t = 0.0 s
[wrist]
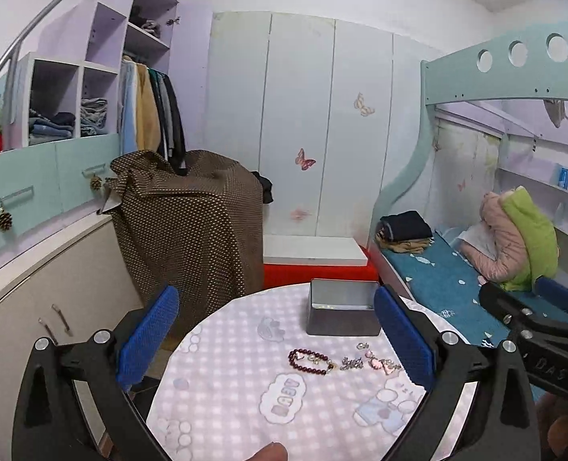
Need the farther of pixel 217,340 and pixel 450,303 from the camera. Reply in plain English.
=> Pixel 450,303, it's more distant.
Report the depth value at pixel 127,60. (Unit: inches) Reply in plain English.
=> Pixel 127,60 sits about 29.1 inches away.
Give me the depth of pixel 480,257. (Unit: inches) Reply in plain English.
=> That's 44.0 inches.
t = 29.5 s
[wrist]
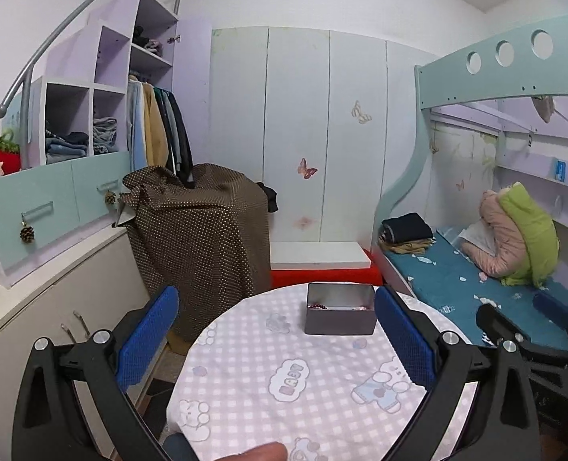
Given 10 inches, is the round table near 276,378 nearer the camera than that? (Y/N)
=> N.
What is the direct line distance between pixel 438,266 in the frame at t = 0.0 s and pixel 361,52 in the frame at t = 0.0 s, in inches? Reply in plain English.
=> About 53.7 inches apart.
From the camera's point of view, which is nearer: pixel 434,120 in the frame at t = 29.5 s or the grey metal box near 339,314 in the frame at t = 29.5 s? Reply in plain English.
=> the grey metal box near 339,314 in the frame at t = 29.5 s
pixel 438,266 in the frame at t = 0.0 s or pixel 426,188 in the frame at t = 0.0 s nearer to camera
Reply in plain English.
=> Going with pixel 438,266 in the frame at t = 0.0 s.
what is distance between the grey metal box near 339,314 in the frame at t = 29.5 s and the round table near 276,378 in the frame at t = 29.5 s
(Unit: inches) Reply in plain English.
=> Straight line: 6.7 inches.
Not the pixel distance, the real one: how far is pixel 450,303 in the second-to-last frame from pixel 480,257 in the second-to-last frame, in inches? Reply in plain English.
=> That's roughly 19.7 inches.
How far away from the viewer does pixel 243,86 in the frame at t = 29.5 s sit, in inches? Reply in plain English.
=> It's 52.5 inches away.
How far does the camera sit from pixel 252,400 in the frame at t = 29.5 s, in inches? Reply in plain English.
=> Depth: 12.3 inches.
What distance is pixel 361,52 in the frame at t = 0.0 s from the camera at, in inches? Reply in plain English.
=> Depth: 46.3 inches.
